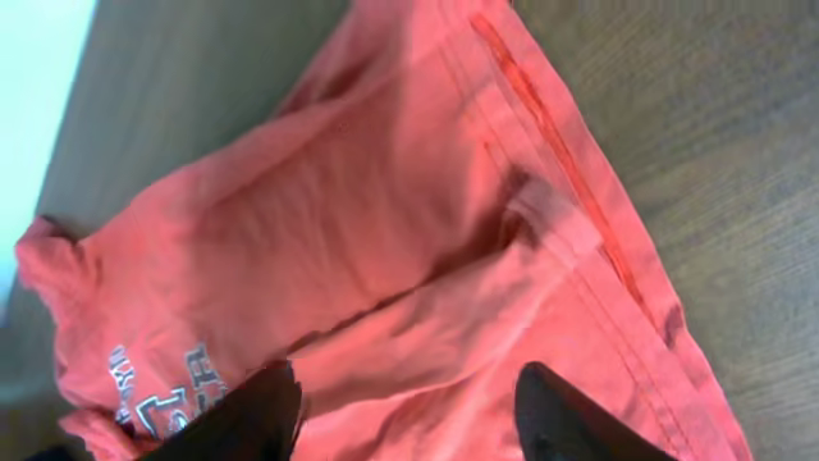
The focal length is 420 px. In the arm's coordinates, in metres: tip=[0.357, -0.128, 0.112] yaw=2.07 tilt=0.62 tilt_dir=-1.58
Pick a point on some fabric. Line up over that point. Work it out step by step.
Fabric: pixel (402, 243)
Going straight down, the gripper lands at: (525, 286)
Offset right in the image ≈ -0.079 m
Offset up in the image ≈ 0.005 m
Image right, in the arm's axes = (cos(yaw), sin(yaw)) = (cos(2.07), sin(2.07)) = (-0.479, 0.878)
Image up, in the arm's axes = (-sin(yaw), cos(yaw)) = (-0.878, -0.479)
Move = offset right · image right + offset up · image up = -0.079 · (-0.479, 0.878) + 0.005 · (-0.878, -0.479) = (0.033, -0.072) m
Goal = tip + move = (0.357, -0.128) + (0.033, -0.072) = (0.390, -0.200) m
Length of the move = √(0.033² + (-0.072)²) = 0.079 m
Lined up to begin with (within 0.02 m)? 0.079 ≥ 0.02, so no
